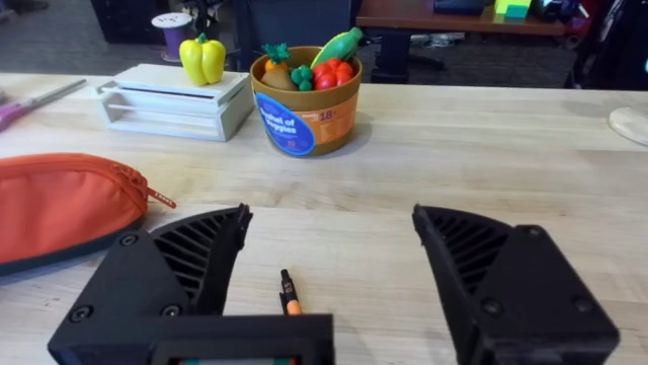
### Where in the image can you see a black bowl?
not visible

